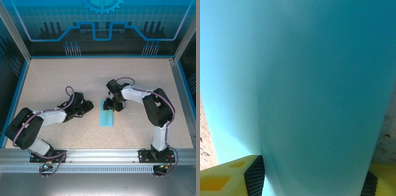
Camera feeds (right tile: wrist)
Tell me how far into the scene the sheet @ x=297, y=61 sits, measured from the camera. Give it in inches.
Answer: 2.8 inches
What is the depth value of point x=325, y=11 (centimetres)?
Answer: 6.0 centimetres
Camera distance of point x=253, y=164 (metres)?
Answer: 0.080 metres
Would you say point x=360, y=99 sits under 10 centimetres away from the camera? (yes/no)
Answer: Yes
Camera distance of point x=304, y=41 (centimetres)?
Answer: 6.6 centimetres
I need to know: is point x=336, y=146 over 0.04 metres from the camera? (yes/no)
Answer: Yes
